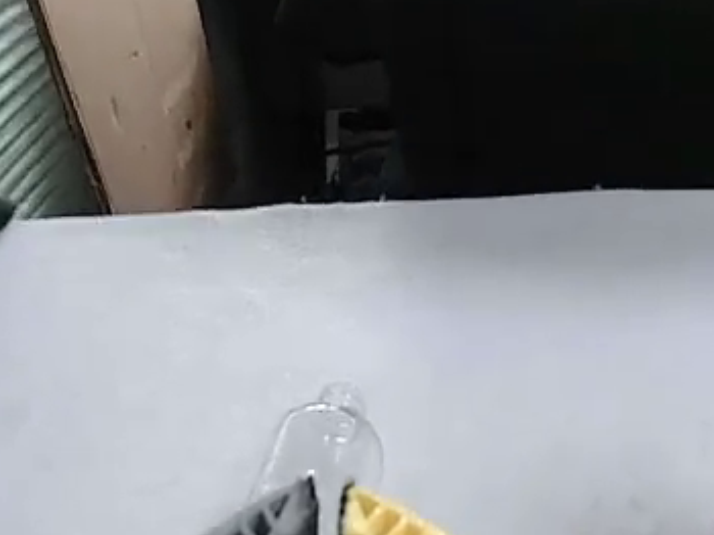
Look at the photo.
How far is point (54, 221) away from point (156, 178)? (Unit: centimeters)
~75.0 cm
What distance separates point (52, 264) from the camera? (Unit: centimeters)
~49.1 cm
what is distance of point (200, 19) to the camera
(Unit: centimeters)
~138.9 cm
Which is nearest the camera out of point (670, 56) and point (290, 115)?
point (670, 56)
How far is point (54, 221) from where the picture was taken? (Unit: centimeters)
~53.2 cm
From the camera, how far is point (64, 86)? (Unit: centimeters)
~104.9 cm
